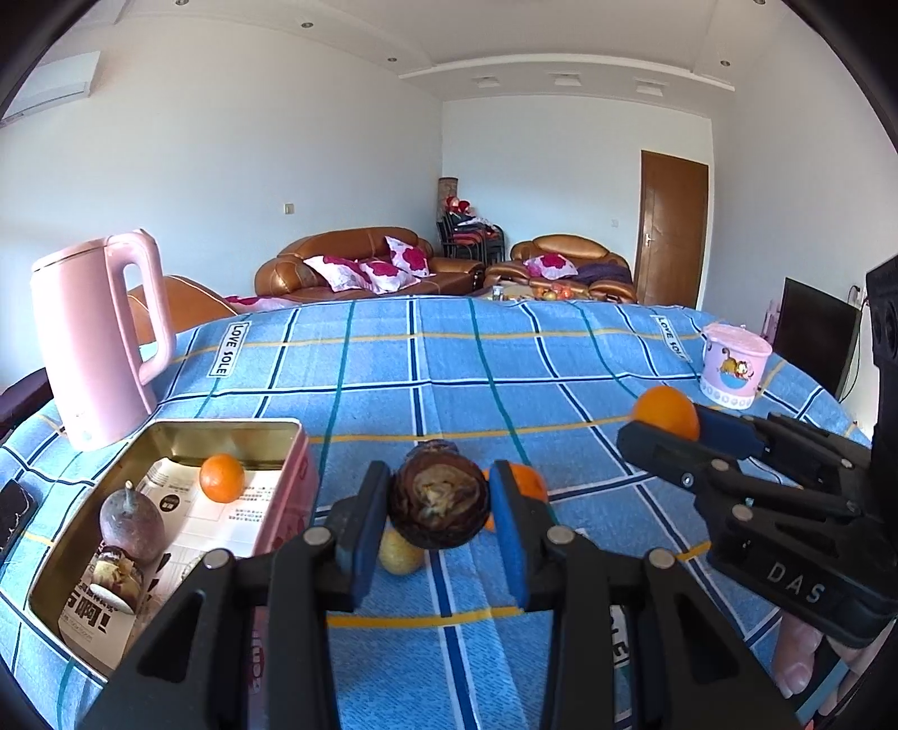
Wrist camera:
| grip width for the dark round fruit at [438, 505] | 0.034 metres. |
| far object the smaller orange at [223, 477] vs the dark round fruit at [438, 505] | The smaller orange. |
